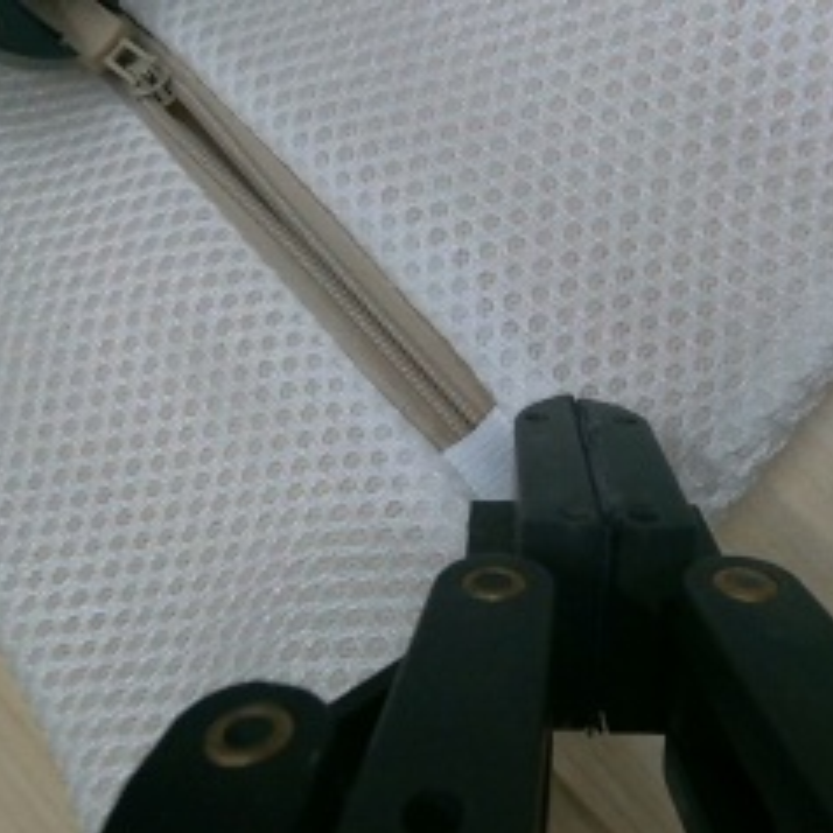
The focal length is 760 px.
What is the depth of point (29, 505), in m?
0.127
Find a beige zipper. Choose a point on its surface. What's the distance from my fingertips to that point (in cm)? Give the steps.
Where the fingertips would meet: at (569, 478), depth ~ 11.2 cm
Beige zipper: at (383, 334), depth ~ 12.2 cm
Ahead = object depth - fingertip depth = 12.2 - 11.2 = 1.0 cm
Right of the fingertips ~ -2.9 cm
Down from the fingertips ~ -2.2 cm
Total distance = sqrt(ahead**2 + right**2 + down**2) = sqrt(1.0**2 + (-2.9)**2 + (-2.2)**2) = 3.8 cm
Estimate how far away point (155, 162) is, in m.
0.135
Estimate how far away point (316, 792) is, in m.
0.053
